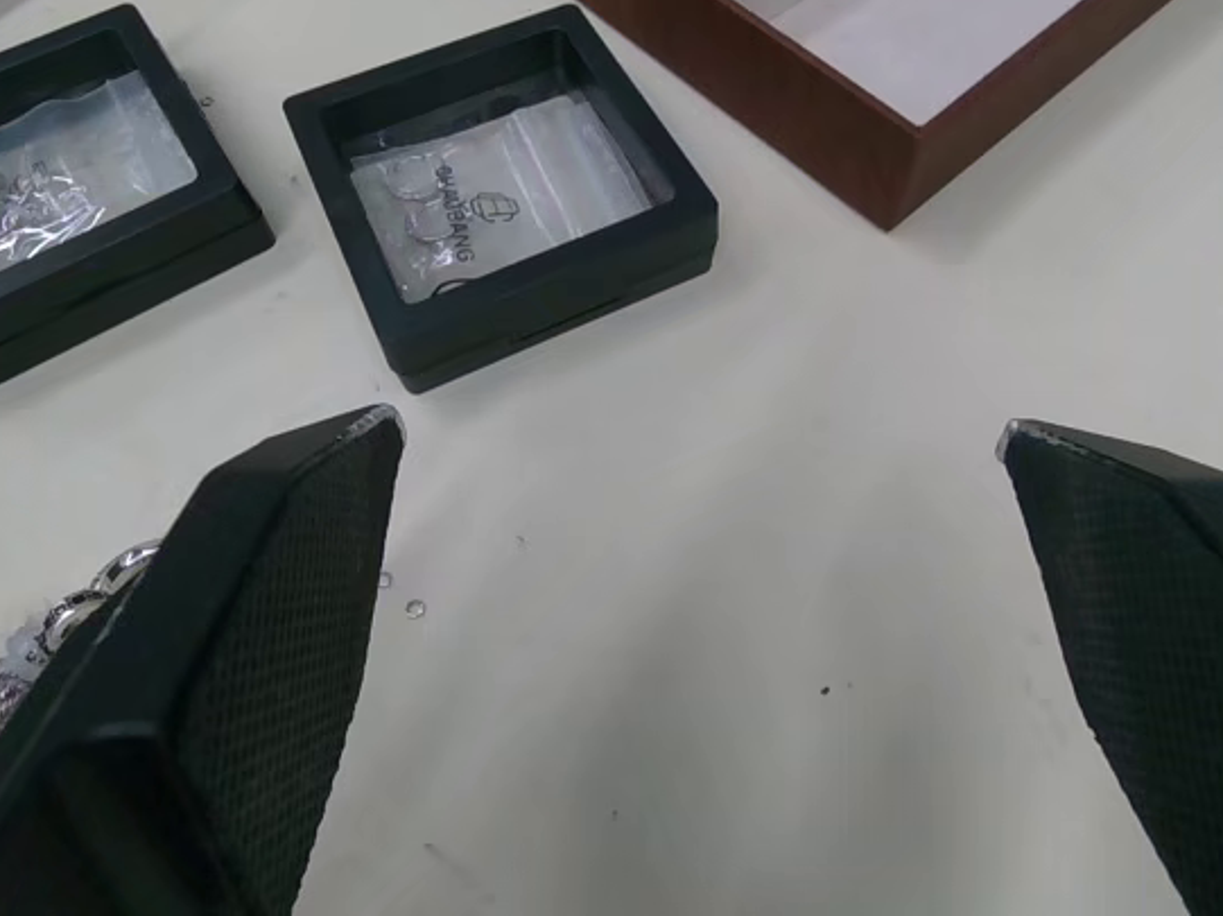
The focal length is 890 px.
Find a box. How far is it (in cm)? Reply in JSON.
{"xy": [426, 118], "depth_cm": 19.3}
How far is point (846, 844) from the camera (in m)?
0.12
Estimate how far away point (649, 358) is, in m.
0.17
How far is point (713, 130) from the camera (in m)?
0.20
